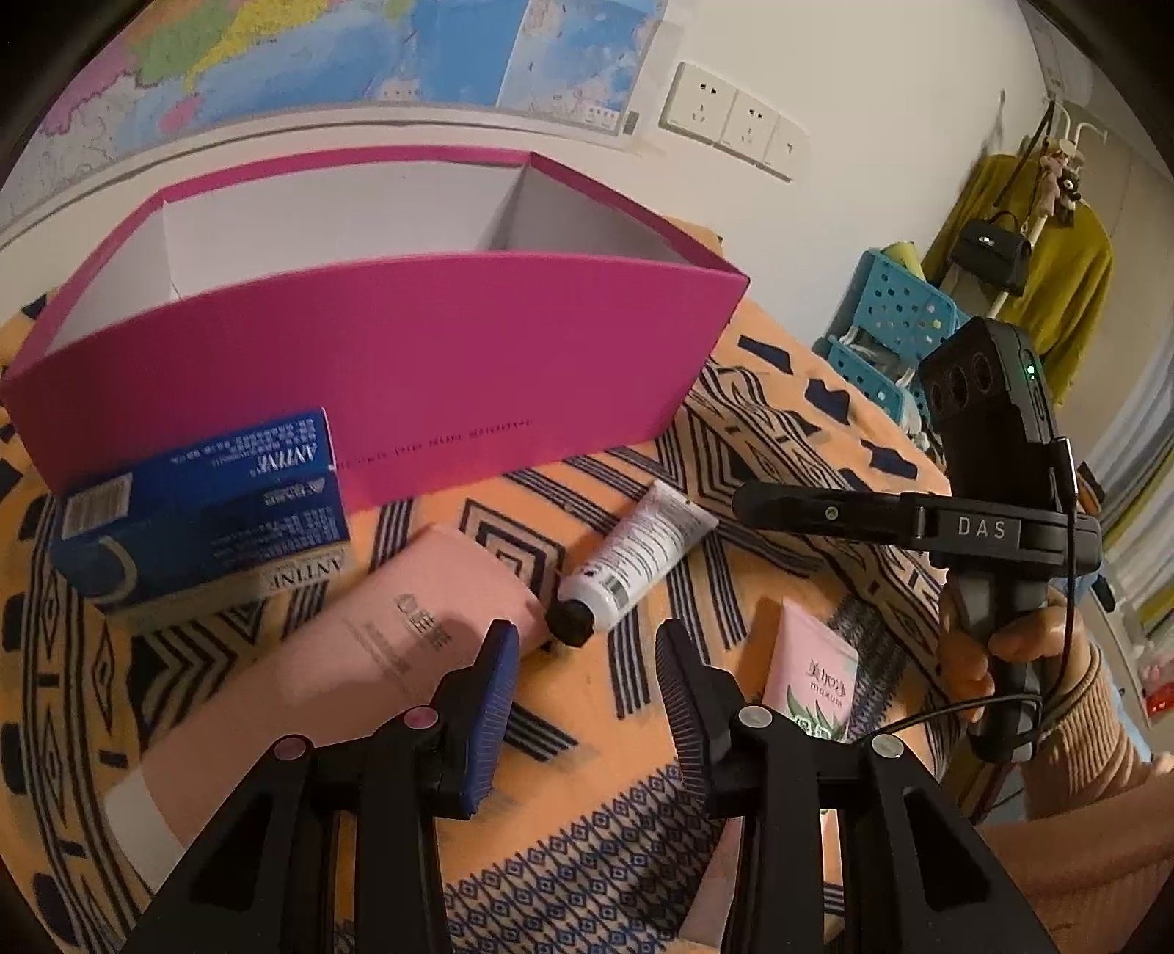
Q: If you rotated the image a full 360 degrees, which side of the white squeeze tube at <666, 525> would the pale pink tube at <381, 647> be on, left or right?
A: left
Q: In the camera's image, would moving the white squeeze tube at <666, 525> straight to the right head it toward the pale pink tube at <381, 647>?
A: no
